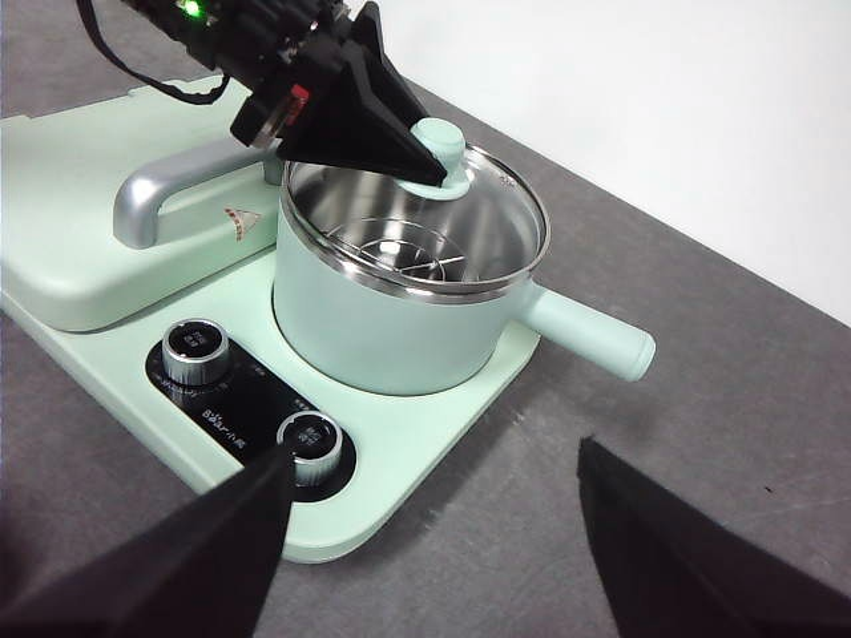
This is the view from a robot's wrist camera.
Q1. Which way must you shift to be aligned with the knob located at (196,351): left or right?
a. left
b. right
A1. a.

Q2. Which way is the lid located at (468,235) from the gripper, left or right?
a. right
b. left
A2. a.

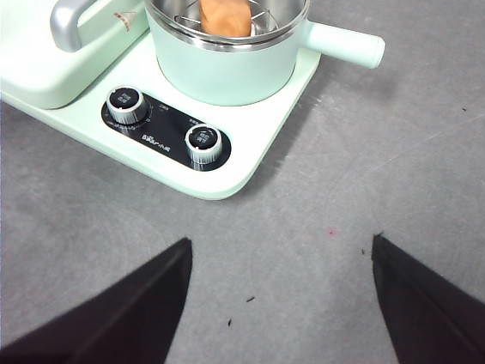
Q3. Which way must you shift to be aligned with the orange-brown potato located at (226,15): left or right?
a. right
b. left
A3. b.

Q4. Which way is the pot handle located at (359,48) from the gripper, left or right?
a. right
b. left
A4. a.

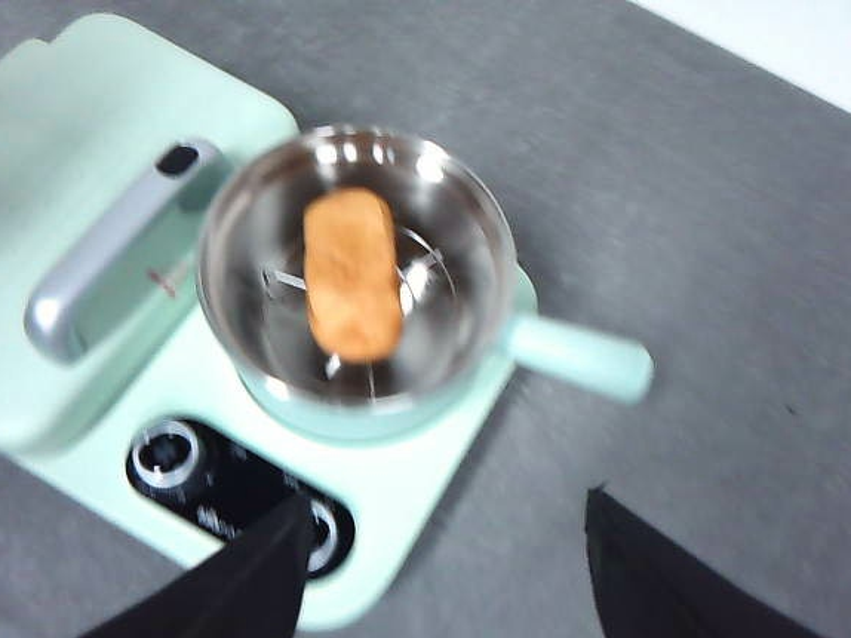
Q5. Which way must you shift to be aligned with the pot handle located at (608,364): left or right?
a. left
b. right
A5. b.

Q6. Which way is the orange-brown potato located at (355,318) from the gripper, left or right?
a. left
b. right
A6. a.

